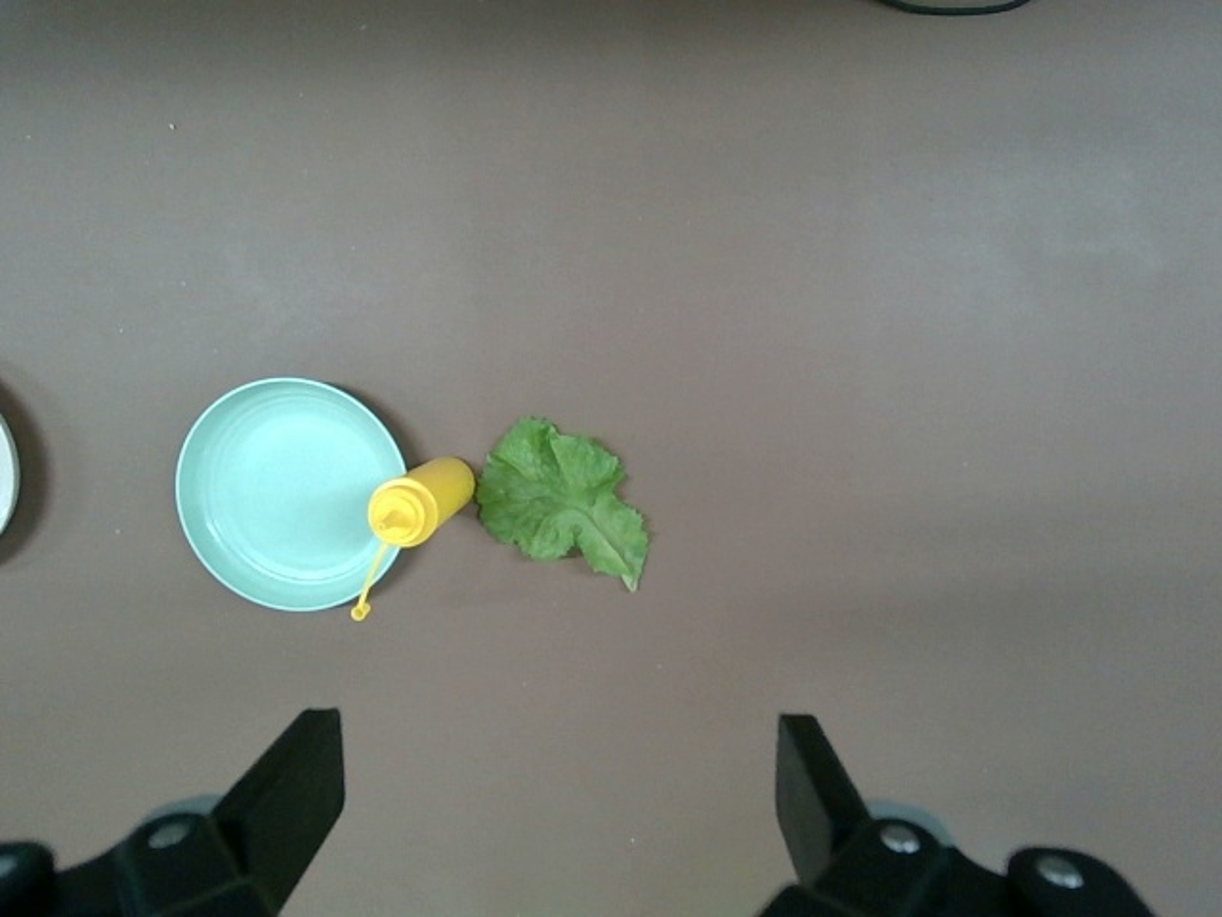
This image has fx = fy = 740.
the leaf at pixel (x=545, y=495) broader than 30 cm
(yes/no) No.
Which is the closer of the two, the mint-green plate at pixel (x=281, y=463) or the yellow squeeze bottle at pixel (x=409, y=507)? The yellow squeeze bottle.
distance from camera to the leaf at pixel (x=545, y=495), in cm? 62.8 cm.
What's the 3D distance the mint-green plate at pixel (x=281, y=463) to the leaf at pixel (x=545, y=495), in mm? 228 mm.
